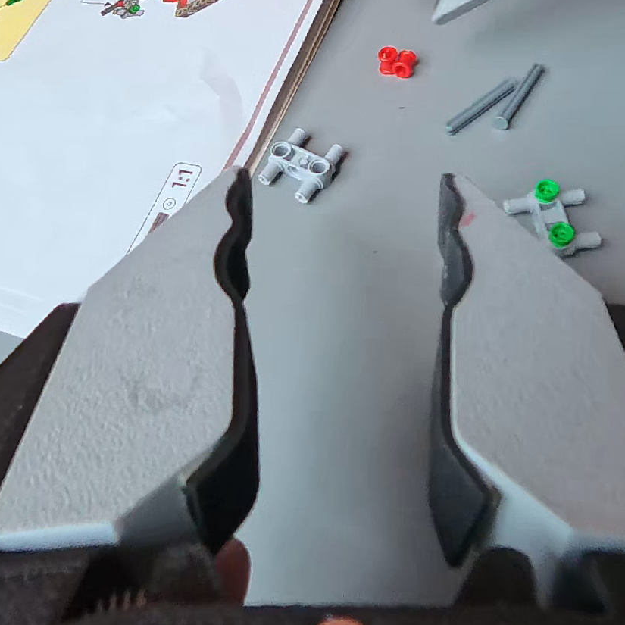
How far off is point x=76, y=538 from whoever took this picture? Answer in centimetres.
6.8
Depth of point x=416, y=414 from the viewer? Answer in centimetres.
17.1
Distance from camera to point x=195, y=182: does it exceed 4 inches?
yes
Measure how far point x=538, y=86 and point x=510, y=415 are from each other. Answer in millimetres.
172
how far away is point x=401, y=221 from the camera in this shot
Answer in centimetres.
19.6
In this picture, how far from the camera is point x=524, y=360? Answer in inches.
3.3
